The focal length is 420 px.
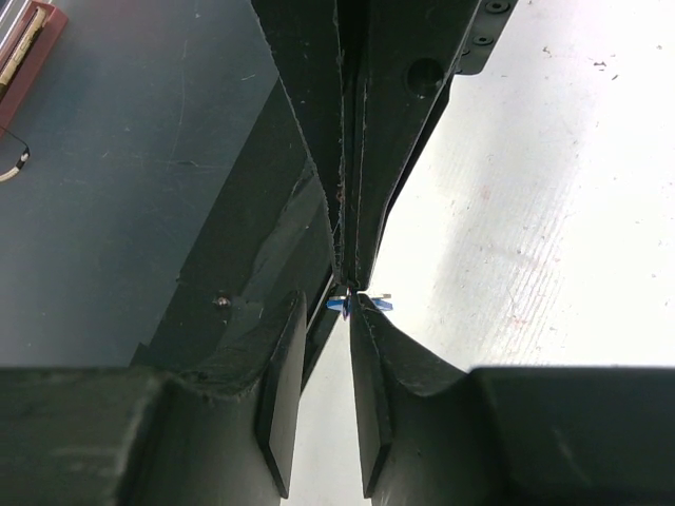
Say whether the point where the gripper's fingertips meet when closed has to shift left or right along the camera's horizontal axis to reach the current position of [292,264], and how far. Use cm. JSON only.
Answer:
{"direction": "left", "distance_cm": 3.4}

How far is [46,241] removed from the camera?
446 mm

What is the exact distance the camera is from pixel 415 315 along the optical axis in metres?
0.325

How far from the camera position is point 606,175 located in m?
0.311

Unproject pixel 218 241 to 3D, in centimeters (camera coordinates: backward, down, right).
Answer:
(-38.7, -0.9, -10.8)

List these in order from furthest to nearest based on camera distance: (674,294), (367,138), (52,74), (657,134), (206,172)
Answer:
(52,74), (206,172), (657,134), (674,294), (367,138)

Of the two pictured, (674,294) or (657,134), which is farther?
(657,134)

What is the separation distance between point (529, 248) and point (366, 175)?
24.5 cm

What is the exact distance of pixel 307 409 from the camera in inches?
13.05

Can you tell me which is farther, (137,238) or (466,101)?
(137,238)

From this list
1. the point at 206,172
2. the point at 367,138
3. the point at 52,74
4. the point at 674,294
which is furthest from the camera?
the point at 52,74

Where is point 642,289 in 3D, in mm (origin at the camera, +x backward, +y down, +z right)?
(-288, 26, 216)

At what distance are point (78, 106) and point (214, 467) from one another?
55.4 centimetres

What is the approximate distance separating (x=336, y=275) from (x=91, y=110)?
18.29 inches

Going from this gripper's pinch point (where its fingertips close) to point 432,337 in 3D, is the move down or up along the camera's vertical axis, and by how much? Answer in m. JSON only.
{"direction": "down", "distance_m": 0.047}

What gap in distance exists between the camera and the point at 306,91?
0.325 ft

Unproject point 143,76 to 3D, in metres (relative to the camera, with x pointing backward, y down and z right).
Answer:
(-0.462, -0.197, -0.215)

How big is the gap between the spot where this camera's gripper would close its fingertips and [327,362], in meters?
0.199

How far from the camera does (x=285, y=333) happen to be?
4.03 inches

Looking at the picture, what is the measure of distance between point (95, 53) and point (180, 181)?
226 mm

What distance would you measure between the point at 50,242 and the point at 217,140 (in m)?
0.218

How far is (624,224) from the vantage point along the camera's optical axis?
0.300 m

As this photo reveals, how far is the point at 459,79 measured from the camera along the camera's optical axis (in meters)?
0.361

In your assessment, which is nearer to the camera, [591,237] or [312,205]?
[591,237]

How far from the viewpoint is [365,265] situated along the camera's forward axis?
0.452 ft

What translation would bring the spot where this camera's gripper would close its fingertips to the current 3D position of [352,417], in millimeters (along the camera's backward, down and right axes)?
(-171, 110, 17)

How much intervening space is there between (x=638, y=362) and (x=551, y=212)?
0.119m
